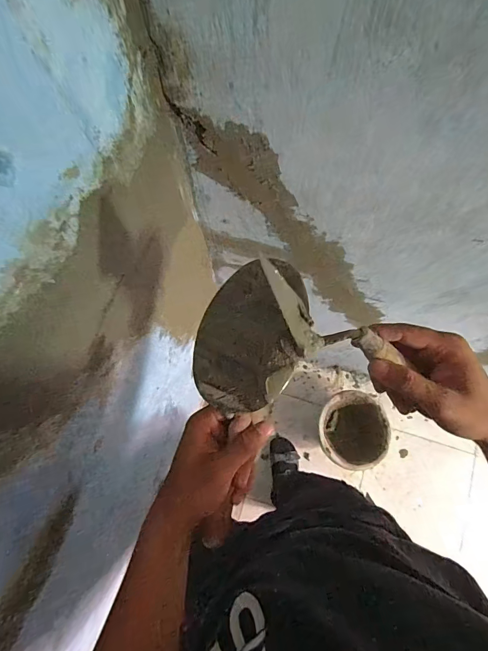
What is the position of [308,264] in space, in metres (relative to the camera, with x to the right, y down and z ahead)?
(0.122, -0.115, 0.690)

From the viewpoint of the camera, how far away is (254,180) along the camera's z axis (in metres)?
0.498

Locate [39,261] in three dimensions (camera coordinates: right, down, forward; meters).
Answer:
(-0.156, -0.049, 0.292)

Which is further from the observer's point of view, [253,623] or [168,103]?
[168,103]

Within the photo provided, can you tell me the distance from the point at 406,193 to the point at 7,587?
599 mm

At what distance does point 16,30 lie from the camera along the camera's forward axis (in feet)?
0.709

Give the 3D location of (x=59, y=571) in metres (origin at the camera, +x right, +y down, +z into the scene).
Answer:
(-0.245, 0.328, 0.510)

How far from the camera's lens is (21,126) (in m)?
0.238

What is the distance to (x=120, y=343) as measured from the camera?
49.1 cm

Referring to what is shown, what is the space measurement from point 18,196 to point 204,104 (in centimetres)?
23.8

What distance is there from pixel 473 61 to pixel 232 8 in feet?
0.642

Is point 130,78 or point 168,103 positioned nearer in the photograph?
point 130,78

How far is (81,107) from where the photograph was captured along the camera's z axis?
288 millimetres

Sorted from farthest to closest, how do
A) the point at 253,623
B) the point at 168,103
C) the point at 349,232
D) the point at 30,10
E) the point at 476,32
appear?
the point at 349,232 → the point at 168,103 → the point at 253,623 → the point at 476,32 → the point at 30,10

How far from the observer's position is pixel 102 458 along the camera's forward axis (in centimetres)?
53.7

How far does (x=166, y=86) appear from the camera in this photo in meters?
0.388

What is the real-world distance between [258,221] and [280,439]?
1.047m

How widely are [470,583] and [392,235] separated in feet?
1.442

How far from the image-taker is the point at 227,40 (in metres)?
0.324

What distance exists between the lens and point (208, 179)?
52.9 cm

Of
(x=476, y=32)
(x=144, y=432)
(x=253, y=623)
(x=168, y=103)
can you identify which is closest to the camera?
(x=476, y=32)

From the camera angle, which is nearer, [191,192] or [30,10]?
[30,10]

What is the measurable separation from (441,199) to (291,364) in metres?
0.278
